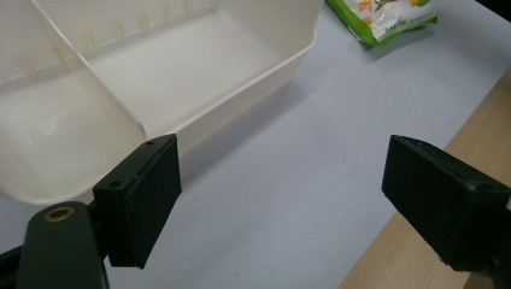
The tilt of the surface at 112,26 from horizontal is 75 degrees.
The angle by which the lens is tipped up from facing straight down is 31 degrees.
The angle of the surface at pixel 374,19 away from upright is 83 degrees.
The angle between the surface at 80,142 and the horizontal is 1 degree.
